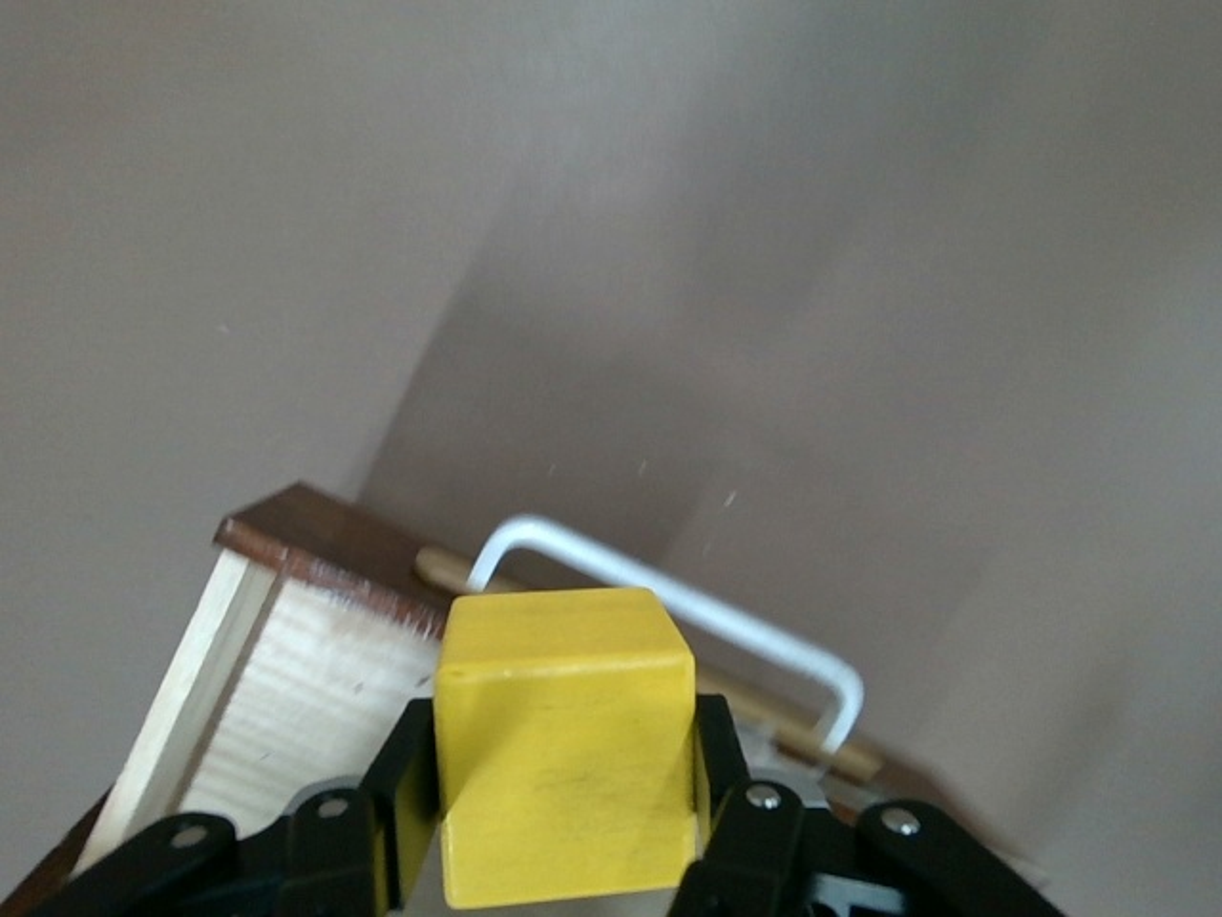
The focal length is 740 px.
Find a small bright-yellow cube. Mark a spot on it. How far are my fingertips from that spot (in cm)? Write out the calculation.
Where the fingertips would meet: pixel (567, 730), depth ≈ 16.4 cm
Small bright-yellow cube: pixel (566, 744), depth ≈ 13.8 cm
Forward = object depth - fingertip depth = 13.8 - 16.4 = -2.6 cm
Right of the fingertips ≈ 0.2 cm
Down from the fingertips ≈ -0.7 cm
Distance = sqrt(forward^2 + right^2 + down^2) = sqrt((-2.6)^2 + 0.2^2 + (-0.7)^2) = 2.7 cm
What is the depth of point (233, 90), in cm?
36.8
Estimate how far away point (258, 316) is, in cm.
39.1
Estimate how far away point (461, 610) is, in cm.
16.6
